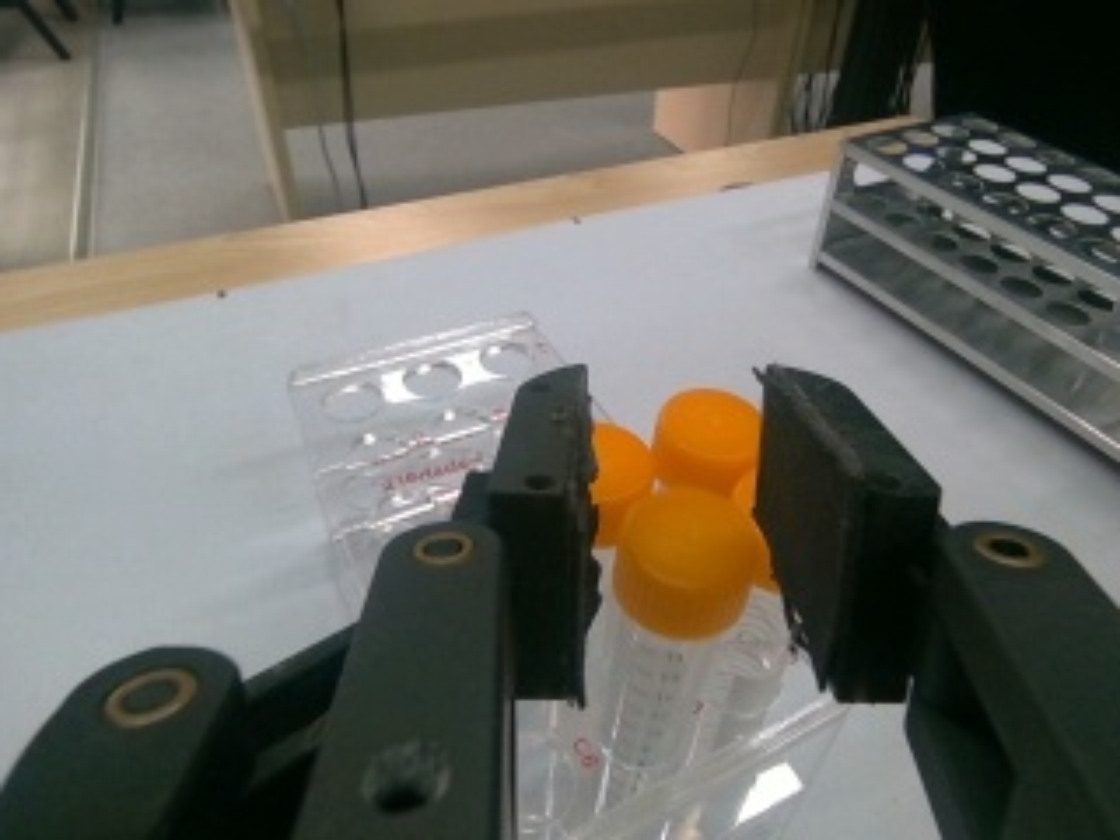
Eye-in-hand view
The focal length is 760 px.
To keep the part of the metal rack seen at 1048,316 in the shot while discarding one half, right or left, which half goes?
left
Would the test x > width / 2 evaluate to true for the metal rack seen at 1048,316?
yes
